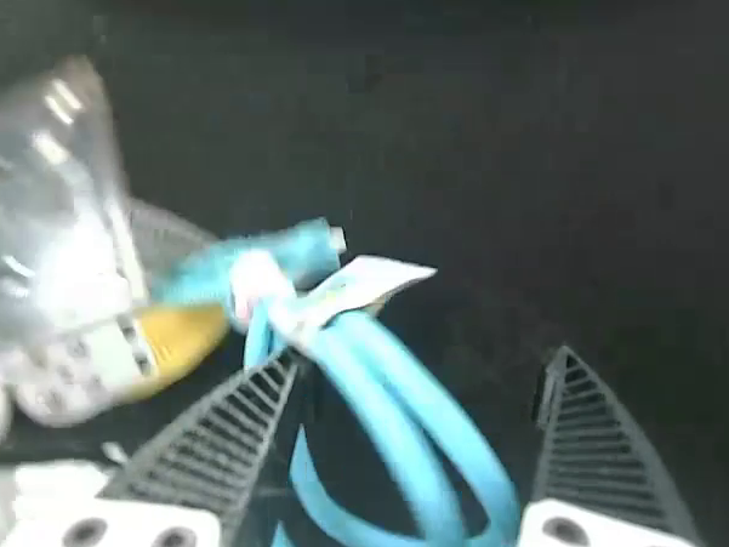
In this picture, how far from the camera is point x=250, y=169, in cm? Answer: In this image, the depth of point x=250, y=169 is roughly 36.4 cm.
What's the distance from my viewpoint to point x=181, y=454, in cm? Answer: The depth of point x=181, y=454 is 9.4 cm.
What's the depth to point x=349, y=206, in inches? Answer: Relative to the camera, point x=349, y=206 sits at a depth of 13.7 in.
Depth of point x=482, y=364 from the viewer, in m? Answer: The camera sees point x=482, y=364 at a depth of 0.310 m.
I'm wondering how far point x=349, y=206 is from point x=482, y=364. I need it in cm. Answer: A straight line from point x=482, y=364 to point x=349, y=206 would be 12.5 cm long.
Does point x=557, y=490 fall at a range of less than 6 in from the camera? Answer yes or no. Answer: yes
